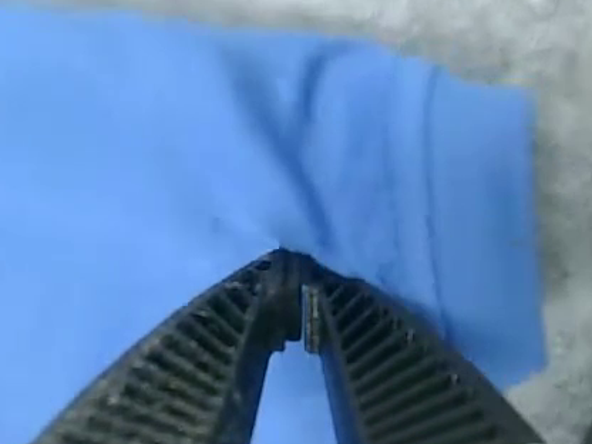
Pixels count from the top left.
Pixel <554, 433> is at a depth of 15.5 cm.
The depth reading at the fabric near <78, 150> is 12.6 cm.
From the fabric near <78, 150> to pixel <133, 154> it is 1.0 cm.
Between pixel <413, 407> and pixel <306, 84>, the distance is 6.0 cm.
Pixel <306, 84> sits 11.9 cm from the camera.
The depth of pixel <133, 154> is 12.5 cm.
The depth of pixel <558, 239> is 13.4 cm.
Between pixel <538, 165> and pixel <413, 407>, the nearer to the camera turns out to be pixel <413, 407>.
